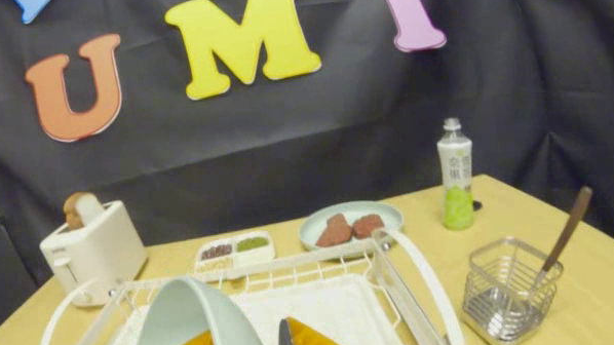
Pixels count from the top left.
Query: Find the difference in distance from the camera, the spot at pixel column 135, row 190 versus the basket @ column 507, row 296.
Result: around 52 cm
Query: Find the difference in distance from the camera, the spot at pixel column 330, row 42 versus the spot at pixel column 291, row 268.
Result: around 26 cm
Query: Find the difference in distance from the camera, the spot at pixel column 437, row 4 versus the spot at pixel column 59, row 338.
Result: around 43 cm
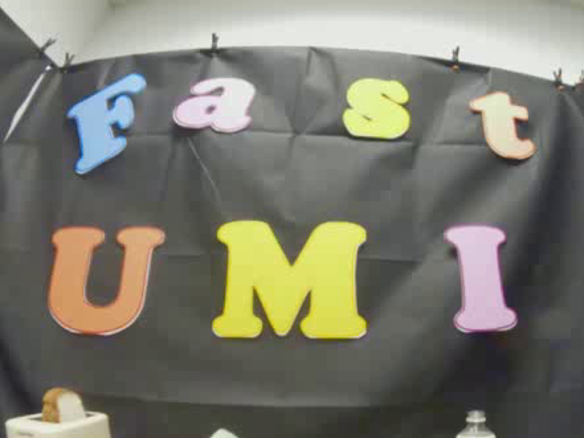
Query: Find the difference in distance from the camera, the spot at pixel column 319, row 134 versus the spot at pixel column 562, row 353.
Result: around 30 cm
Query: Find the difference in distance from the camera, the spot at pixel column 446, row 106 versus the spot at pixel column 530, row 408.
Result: around 41 cm
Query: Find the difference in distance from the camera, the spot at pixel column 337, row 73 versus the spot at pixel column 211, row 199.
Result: around 20 cm
